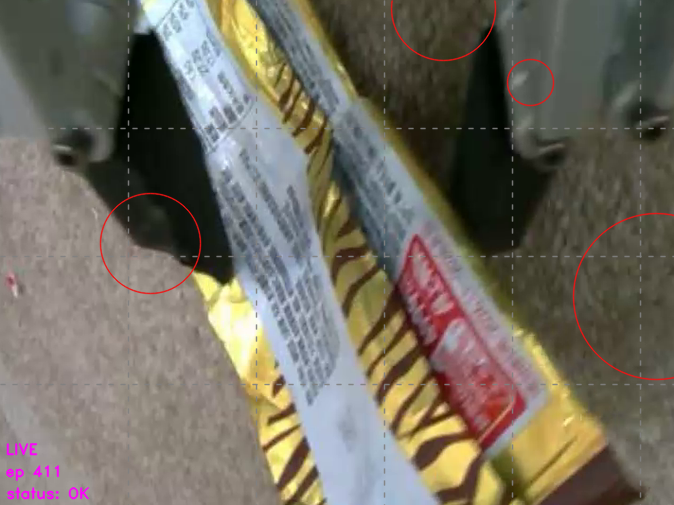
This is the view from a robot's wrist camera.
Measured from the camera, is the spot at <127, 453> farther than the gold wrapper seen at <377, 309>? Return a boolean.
true
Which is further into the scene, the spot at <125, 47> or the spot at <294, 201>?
the spot at <294, 201>
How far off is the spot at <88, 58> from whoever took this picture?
approx. 80 millimeters
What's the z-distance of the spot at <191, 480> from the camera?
approx. 254 millimeters
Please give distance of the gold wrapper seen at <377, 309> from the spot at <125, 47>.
approx. 66 millimeters
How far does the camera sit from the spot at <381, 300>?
approx. 111 millimeters
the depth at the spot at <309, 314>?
approx. 127 millimeters
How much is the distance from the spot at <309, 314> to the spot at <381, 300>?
approx. 24 millimeters
